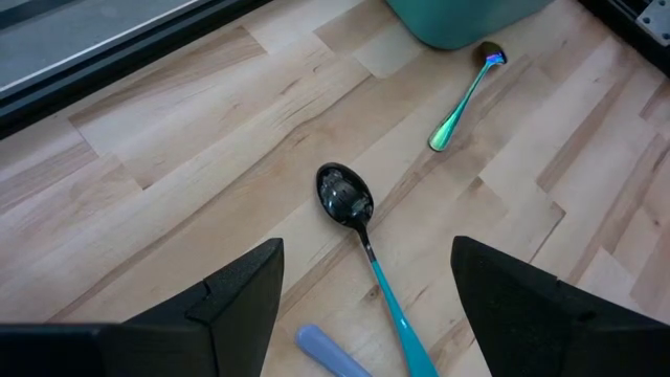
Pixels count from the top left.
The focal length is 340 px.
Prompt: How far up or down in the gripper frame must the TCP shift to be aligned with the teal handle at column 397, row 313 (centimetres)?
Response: 12.2 cm down.

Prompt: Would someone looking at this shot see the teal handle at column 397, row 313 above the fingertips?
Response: No.

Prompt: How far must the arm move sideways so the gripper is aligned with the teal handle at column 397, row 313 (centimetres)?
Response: 3.5 cm to the right.

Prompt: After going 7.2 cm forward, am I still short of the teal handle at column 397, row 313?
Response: Yes.

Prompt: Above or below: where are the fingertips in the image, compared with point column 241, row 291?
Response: Above.

